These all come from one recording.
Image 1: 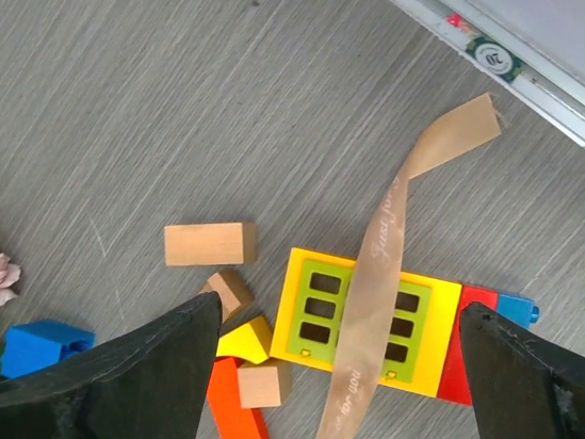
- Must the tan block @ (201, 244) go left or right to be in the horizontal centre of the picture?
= right
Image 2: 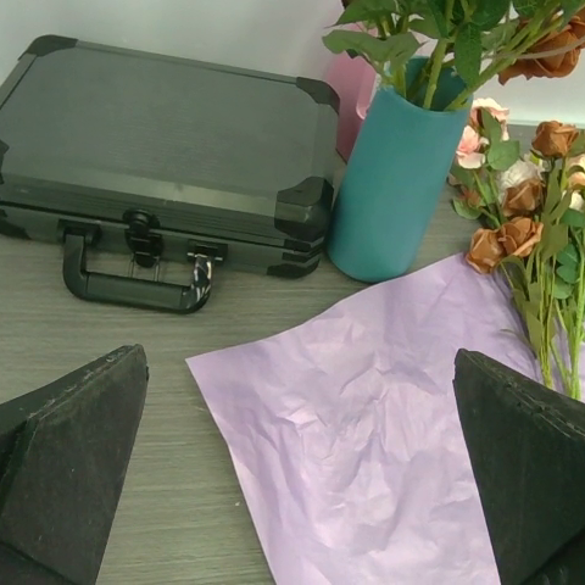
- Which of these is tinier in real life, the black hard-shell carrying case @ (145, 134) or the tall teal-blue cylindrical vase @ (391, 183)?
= tall teal-blue cylindrical vase
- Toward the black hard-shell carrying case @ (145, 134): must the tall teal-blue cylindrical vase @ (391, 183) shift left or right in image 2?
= left
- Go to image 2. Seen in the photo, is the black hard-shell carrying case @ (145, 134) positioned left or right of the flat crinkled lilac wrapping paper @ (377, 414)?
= left
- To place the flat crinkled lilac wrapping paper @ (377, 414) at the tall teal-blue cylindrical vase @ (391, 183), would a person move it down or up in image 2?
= up
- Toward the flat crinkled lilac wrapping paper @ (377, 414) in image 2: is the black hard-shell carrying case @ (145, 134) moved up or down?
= down
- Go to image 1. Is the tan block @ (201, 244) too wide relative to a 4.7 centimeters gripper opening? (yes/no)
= No
